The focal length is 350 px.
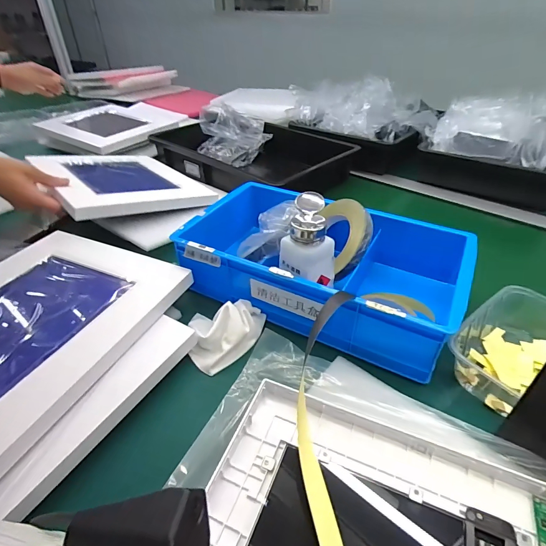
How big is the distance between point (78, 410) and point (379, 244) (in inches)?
16.34

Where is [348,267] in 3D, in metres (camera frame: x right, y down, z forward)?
(0.095, -0.007, 0.440)

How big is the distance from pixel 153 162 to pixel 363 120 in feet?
1.558

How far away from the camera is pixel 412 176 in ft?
2.647

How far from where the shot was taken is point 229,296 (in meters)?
0.456

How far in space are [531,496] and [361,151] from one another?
0.681m

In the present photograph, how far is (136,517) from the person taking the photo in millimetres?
177

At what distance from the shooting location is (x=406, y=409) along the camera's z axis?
33.3cm

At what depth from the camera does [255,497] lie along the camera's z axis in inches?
11.09

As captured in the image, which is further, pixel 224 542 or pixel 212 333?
pixel 212 333

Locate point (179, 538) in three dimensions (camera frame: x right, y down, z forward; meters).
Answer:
(-0.044, 0.124, 0.164)

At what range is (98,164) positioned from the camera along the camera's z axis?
0.718 m

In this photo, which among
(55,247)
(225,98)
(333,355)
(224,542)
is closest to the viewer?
(224,542)

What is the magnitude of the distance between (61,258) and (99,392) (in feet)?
0.777

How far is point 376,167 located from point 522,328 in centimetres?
48.6

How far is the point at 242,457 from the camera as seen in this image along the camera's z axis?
0.304m

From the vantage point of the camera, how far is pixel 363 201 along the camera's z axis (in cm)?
84.5

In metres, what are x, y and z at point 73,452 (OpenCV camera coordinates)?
(-0.169, 0.152, 0.296)

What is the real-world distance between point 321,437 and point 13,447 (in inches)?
10.00

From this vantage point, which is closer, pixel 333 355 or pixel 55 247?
pixel 333 355

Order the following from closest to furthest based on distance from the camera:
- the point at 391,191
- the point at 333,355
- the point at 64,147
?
the point at 333,355, the point at 391,191, the point at 64,147

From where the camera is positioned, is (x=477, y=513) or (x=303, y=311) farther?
(x=303, y=311)

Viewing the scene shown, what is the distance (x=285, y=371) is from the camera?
0.370 meters
